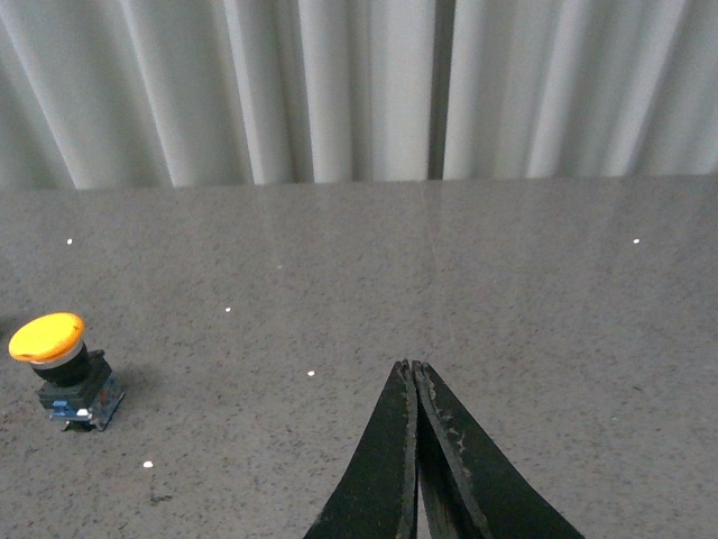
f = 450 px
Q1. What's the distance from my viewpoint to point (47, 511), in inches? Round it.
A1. That's 10 in.

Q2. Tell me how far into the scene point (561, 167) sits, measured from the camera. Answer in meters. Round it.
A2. 0.63 m.

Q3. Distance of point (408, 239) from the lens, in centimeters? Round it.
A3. Its depth is about 49 cm.

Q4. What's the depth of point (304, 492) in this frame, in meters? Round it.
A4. Somewhere near 0.26 m.

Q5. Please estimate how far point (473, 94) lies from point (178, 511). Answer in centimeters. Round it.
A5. Estimated: 53 cm.

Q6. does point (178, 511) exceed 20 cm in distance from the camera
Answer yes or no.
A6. yes

